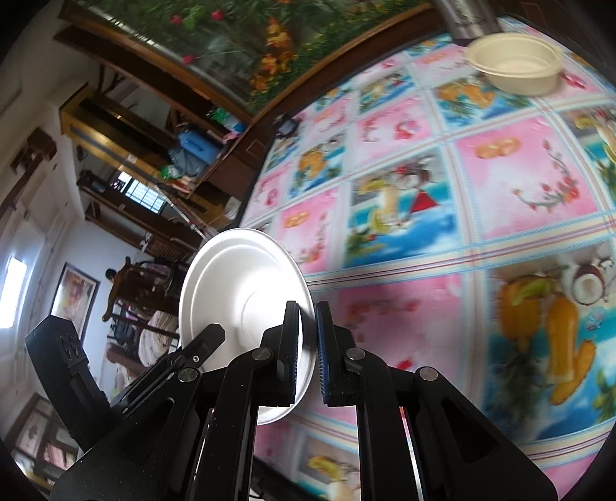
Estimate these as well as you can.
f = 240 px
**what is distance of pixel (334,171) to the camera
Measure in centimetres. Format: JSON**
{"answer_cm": 33.2}

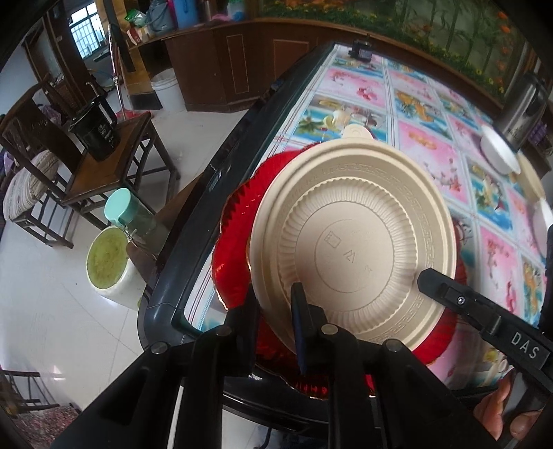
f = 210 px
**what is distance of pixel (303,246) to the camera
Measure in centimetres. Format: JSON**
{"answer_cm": 14.8}

